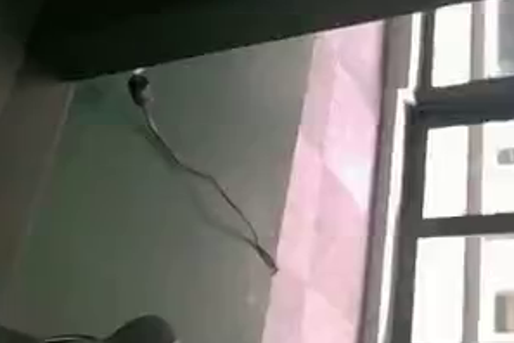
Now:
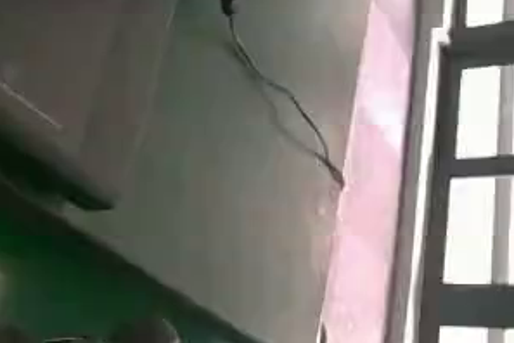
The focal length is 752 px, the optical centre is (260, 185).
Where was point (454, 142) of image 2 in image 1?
[420, 201]
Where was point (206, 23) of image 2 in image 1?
[118, 111]
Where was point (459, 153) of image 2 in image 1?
[426, 212]
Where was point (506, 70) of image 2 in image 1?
[473, 128]
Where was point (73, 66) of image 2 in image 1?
out of view
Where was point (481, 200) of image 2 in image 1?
[451, 256]
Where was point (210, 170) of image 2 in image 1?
[118, 266]
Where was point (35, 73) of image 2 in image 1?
out of view
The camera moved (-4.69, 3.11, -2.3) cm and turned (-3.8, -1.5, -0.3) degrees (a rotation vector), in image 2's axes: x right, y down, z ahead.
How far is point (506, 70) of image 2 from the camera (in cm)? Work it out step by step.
Match in image 1: (473, 128)
Lens distortion: small
Without the rotation = (473, 128) rotated by (3.8, 1.5, 0.3) degrees = (497, 78)
Shift in x = 497 − 506 = -9 px, too small to triangulate
Depth by eye ≈ 293.3 cm
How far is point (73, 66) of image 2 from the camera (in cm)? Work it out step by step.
Match in image 1: out of view, so can't triangulate
Depth by eye ≈ 38.4 cm
